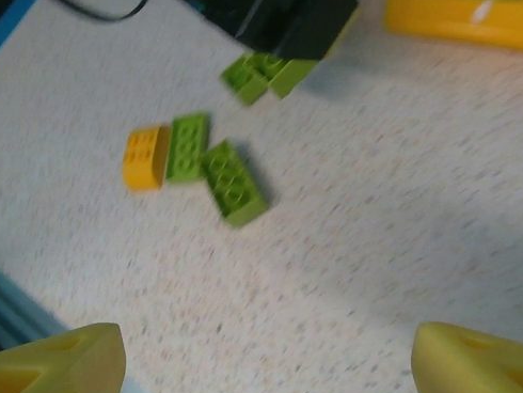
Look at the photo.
Prompt: From the camera's view, to catch the long green brick at 239,200 before it topples sideways into the studded yellow block at 144,162, put the support on its left or right side? Return JSON.
Response: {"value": "left"}

Prompt: In the camera view, is neither 'the gripper is right of the studded yellow block at 144,162' nor 'the studded yellow block at 144,162 is left of the gripper' false? Return JSON.
Response: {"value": "yes"}

